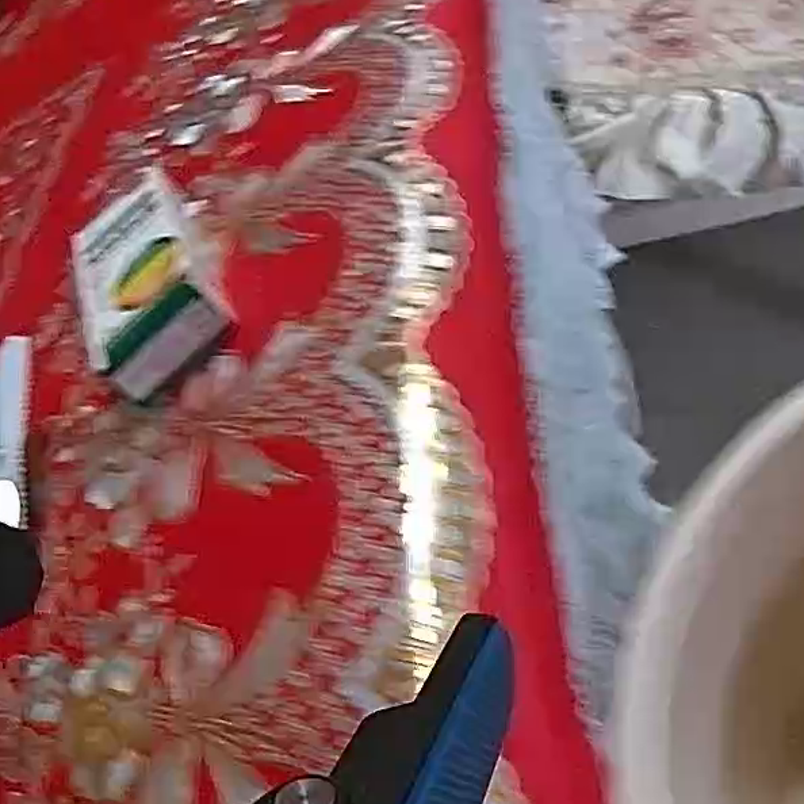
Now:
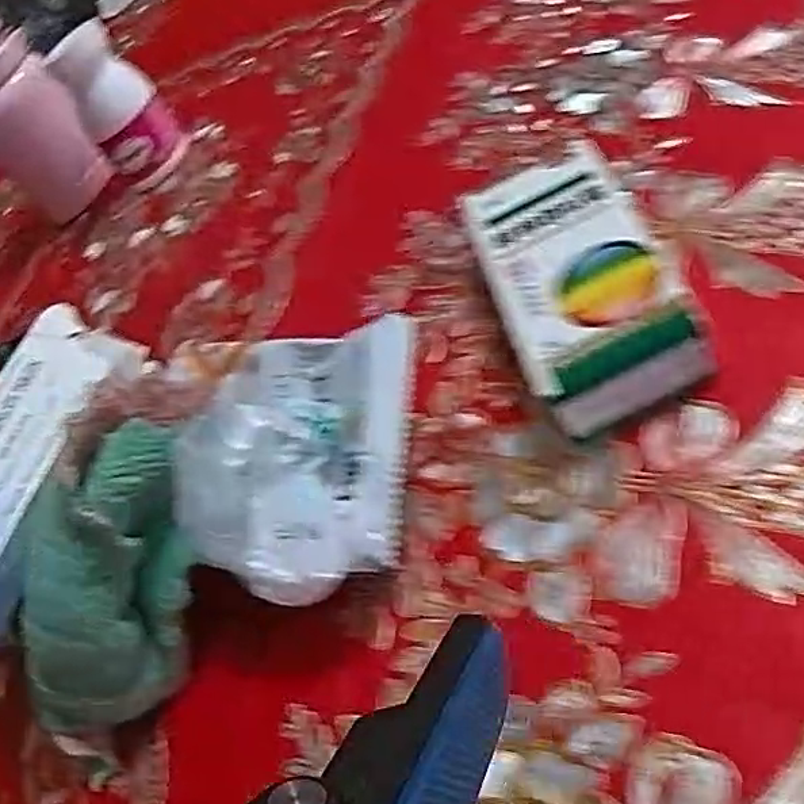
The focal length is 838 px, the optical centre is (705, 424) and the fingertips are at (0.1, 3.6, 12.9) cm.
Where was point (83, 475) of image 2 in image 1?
out of view
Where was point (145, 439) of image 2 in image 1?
out of view
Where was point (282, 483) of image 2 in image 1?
out of view
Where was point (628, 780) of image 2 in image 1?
[164, 661]
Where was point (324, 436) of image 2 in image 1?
out of view
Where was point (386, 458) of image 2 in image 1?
[13, 446]
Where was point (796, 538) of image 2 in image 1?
[274, 441]
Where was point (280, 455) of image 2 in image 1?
out of view
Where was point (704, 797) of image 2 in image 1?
[207, 665]
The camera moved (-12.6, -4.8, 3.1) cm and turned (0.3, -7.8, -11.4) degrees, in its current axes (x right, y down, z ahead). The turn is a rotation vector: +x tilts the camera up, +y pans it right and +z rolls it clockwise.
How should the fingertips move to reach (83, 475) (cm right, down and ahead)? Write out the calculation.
Match in image 1: out of view, so can't triangulate
Depth ≈ 18.6 cm
Right of the camera ≈ -17.4 cm
Down from the camera ≈ 1.4 cm
From the fingertips = (right, down, depth) − fingertips = (-17.4, 1.4, 18.6) − (0.1, 3.6, 12.9) = (-17.5, -2.2, 5.7) cm
Would the fingertips close on that exact spot? no
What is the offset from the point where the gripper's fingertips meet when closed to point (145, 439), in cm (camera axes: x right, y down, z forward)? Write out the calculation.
Match in image 1: out of view, so can't triangulate
Depth ≈ 19.6 cm
Right of the camera ≈ -15.6 cm
Down from the camera ≈ 0.4 cm
From the fingertips = (right, down, depth) − fingertips = (-15.6, 0.4, 19.6) − (0.1, 3.6, 12.9) = (-15.7, -3.2, 6.7) cm
Would the fingertips close on that exact spot? no
